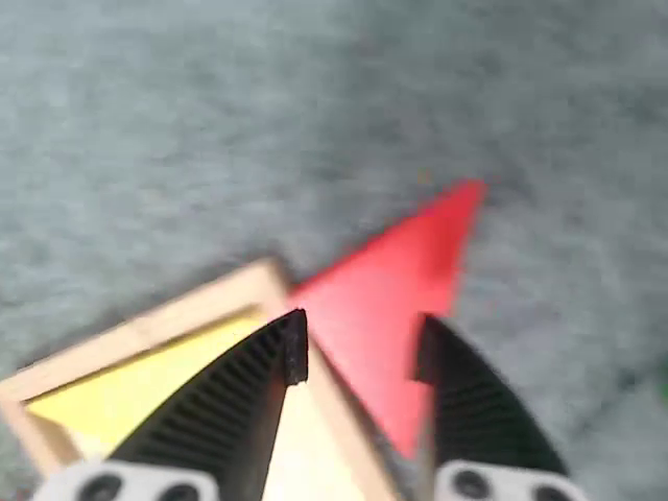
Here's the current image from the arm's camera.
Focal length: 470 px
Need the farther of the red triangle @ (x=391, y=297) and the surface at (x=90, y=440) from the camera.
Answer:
Farther: the surface at (x=90, y=440)
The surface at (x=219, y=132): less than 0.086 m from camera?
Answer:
No
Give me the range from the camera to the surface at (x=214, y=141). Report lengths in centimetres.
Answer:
It's 15.4 cm away.
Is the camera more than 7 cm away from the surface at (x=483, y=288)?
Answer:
Yes
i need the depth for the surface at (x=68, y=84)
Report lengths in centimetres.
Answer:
The surface at (x=68, y=84) sits about 15.6 cm away.
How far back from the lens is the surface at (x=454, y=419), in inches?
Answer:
It's roughly 3.5 in from the lens.
